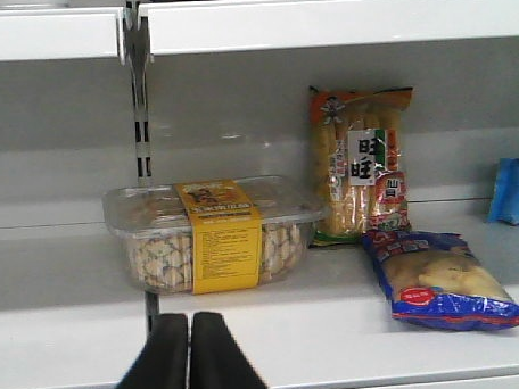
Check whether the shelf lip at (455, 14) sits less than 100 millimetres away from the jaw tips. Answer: No.
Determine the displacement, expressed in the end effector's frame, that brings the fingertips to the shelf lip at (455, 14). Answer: Right: 170 millimetres; up: 63 millimetres; forward: 277 millimetres.
